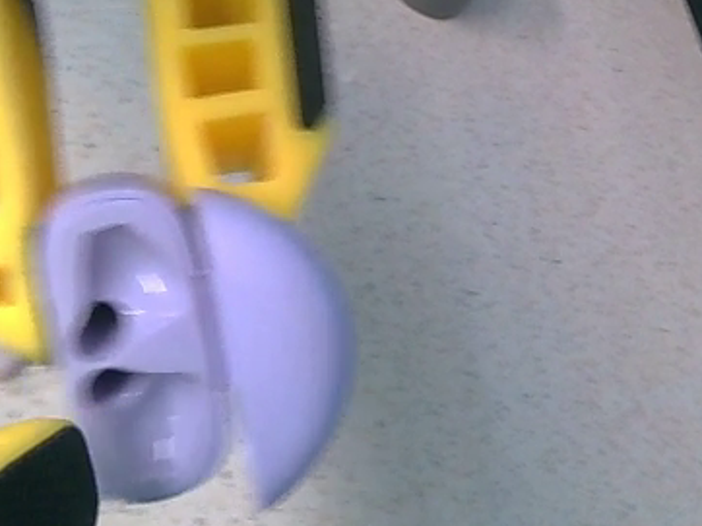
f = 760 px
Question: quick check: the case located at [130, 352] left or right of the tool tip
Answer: In the photo, the case located at [130, 352] is found to the left of the gripper.

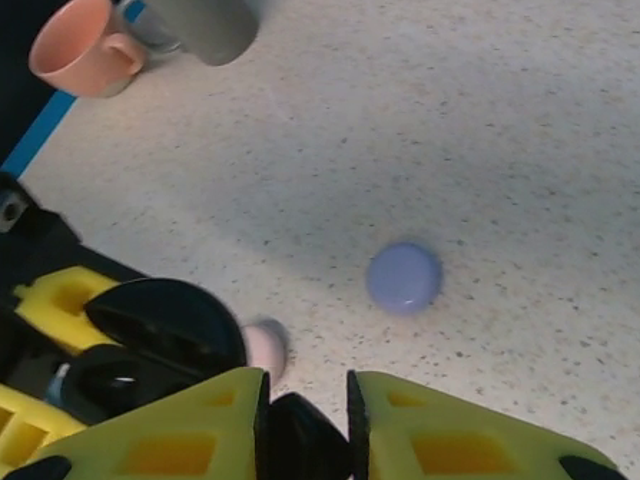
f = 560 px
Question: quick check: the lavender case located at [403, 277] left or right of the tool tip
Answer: In the photo, the lavender case located at [403, 277] is found to the right of the gripper.

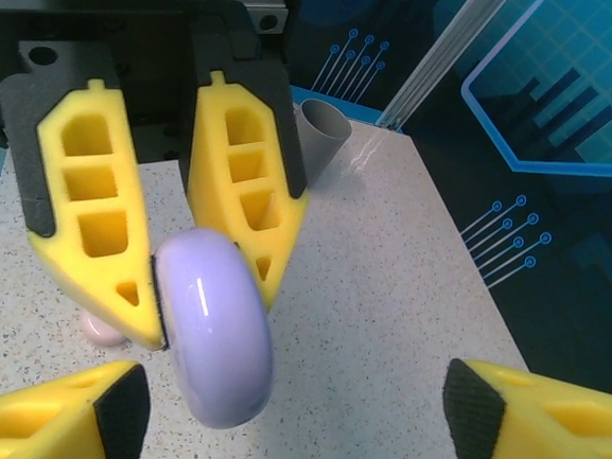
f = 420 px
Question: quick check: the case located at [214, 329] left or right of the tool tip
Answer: In the photo, the case located at [214, 329] is found to the left of the gripper.

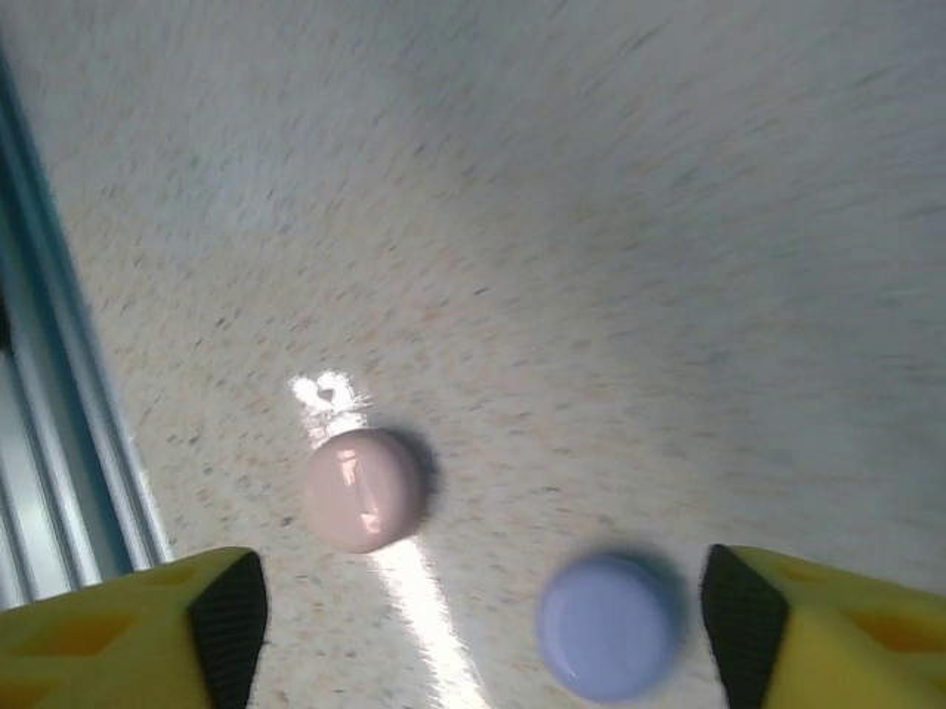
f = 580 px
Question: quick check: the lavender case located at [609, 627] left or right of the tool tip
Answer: In the photo, the lavender case located at [609, 627] is found to the right of the gripper.

